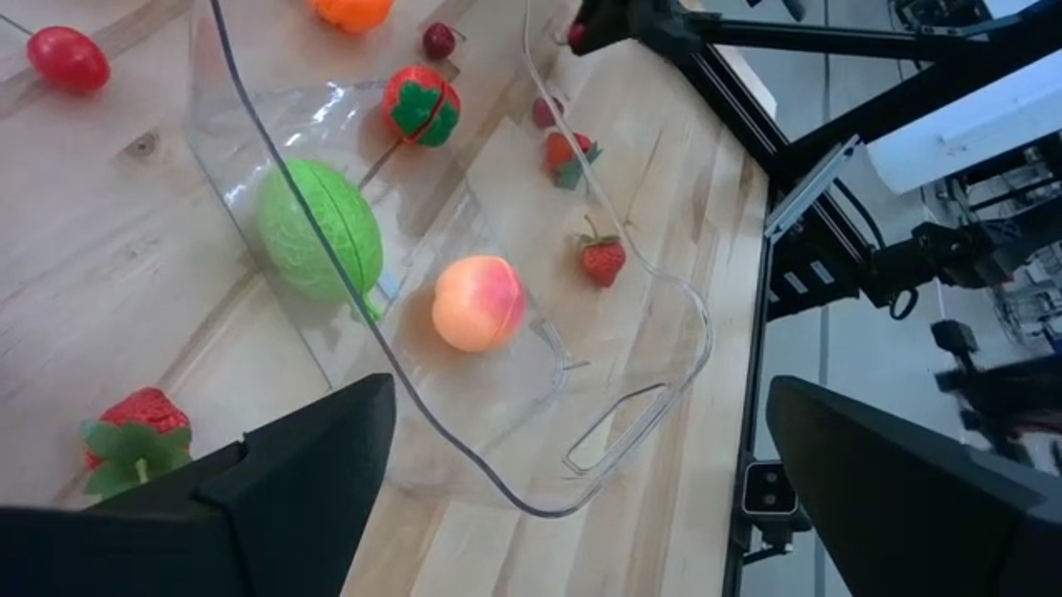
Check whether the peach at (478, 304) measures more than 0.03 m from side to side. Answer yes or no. Yes
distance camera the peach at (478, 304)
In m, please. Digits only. 0.285
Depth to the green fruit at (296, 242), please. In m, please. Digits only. 0.234
